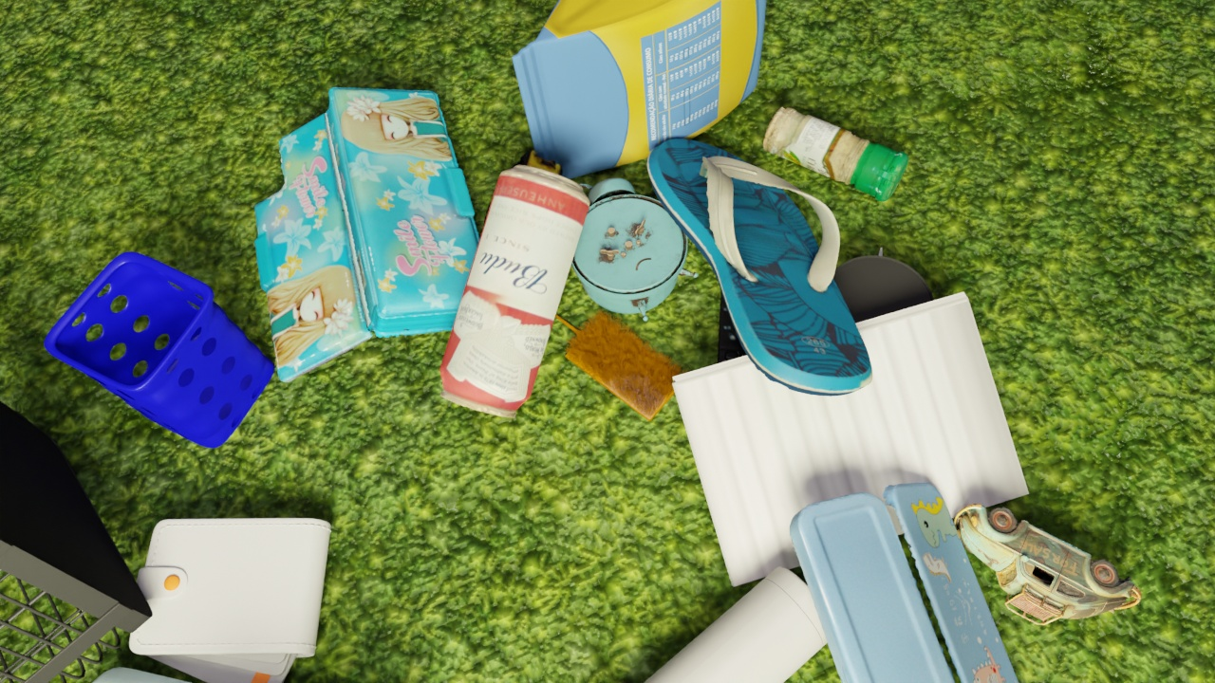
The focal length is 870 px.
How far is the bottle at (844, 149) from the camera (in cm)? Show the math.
Opposite edges: (769, 123), (899, 181)
Actual size parallel to the image plane: about 11.5 cm
Size in pixels = sqrt((899 - 769)^2 + (181 - 123)^2) = 142 px
Distance from the camera = focal length * actual size / size in pixels = 870 * 11.5 / 142 = 70.5 cm
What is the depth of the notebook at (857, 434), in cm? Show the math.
Opposite edges: (700, 485), (998, 393)
Actual size parallel to the image plane: about 20.8 cm
Size in pixels = sqrt((998 - 700)^2 + (485 - 393)^2) = 312 px
Distance from the camera = focal length * actual size / size in pixels = 870 * 20.8 / 312 = 58.0 cm
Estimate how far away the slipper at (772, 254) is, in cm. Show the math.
Opposite edges: (691, 139), (835, 395)
Actual size parallel to the image plane: about 20.4 cm
Size in pixels = sqrt((835 - 691)^2 + (395 - 139)^2) = 294 px
Distance from the camera = focal length * actual size / size in pixels = 870 * 20.4 / 294 = 60.4 cm
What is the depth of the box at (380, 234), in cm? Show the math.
Opposite edges: (334, 87), (332, 359)
Actual size parallel to the image plane: about 21.4 cm
Size in pixels = sqrt((334 - 332)^2 + (359 - 87)^2) = 272 px
Distance from the camera = focal length * actual size / size in pixels = 870 * 21.4 / 272 = 68.4 cm
